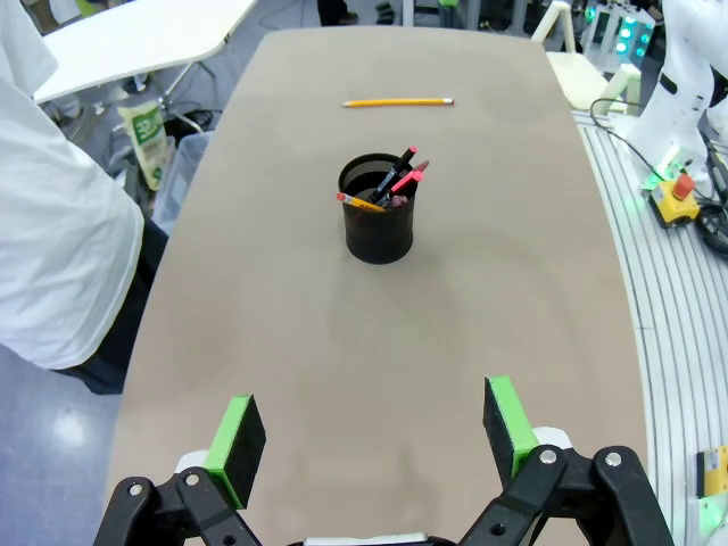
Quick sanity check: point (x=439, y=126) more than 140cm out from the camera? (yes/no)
No
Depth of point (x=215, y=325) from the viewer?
I'd say 45.6cm.
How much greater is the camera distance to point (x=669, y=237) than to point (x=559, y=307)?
Looks like 19.5cm.
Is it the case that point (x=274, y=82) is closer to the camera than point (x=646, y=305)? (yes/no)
No
